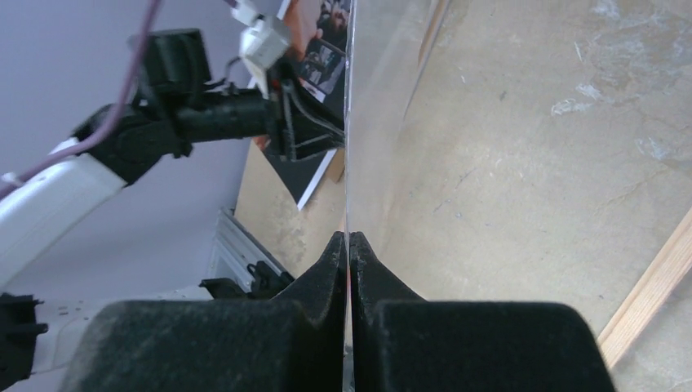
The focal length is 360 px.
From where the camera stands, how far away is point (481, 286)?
1.266 ft

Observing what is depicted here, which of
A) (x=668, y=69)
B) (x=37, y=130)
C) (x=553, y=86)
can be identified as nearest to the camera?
(x=668, y=69)

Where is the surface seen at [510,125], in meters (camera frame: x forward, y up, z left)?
(0.366, 0.080, -0.164)

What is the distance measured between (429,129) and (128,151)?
331 millimetres

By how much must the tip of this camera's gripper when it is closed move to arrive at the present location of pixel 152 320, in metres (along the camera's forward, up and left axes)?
(-0.117, 0.004, 0.017)

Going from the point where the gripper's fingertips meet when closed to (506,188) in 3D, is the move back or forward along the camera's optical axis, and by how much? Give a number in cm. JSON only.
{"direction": "forward", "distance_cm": 21.8}

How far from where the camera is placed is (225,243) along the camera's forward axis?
2.590 ft

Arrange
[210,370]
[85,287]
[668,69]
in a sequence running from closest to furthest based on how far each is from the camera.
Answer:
[210,370] → [668,69] → [85,287]

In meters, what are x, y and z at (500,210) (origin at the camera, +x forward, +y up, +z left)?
(0.372, -0.008, -0.156)

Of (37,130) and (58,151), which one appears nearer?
(58,151)

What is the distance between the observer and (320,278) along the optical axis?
92 millimetres

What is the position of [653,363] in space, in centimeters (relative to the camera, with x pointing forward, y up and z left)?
(28.4, -13.0, -24.4)

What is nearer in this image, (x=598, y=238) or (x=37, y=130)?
(x=598, y=238)

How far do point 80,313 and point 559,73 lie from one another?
571mm

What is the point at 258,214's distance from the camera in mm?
703

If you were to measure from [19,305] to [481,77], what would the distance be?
21.95 inches

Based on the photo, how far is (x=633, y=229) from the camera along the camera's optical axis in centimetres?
29.4

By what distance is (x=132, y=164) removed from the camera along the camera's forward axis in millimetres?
360

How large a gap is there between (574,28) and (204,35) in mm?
589

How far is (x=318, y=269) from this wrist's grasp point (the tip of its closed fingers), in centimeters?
5.1

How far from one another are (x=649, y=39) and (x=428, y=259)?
0.291 m

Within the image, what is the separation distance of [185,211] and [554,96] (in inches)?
27.68

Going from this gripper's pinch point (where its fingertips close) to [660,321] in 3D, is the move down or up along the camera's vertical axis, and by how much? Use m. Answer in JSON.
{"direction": "down", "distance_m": 0.080}

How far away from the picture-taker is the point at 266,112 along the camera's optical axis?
38.7 cm

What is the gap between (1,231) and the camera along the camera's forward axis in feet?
1.019

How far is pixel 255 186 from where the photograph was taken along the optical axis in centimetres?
70.8

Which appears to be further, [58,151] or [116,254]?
[116,254]
